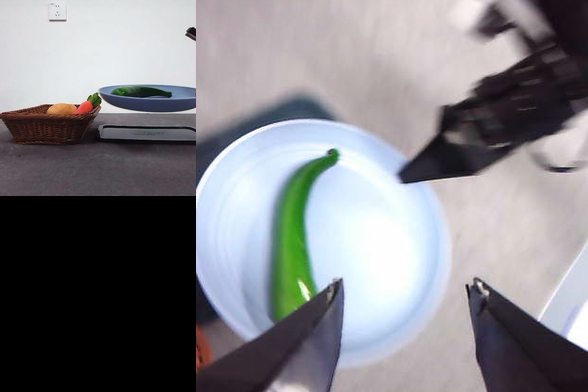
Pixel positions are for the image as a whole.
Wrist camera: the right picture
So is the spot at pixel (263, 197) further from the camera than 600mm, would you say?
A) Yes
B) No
B

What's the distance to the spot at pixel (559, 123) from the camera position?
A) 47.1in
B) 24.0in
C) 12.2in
C

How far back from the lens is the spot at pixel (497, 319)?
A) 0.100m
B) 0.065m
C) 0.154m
A

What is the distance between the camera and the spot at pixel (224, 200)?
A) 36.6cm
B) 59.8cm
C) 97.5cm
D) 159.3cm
A

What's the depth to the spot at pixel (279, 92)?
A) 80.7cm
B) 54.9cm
B

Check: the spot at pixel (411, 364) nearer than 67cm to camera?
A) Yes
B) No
A

